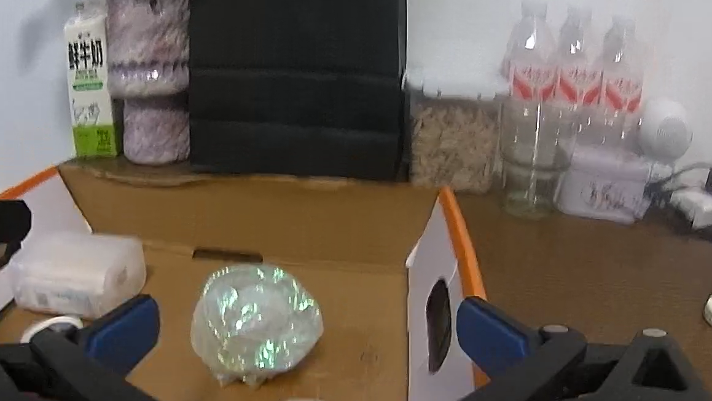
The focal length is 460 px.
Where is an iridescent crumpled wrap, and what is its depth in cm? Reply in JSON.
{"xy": [257, 325], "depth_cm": 21.0}
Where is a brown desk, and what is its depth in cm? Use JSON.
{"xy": [585, 270], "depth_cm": 33.8}
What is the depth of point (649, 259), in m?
0.34
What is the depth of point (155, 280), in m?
0.33
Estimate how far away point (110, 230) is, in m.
0.38
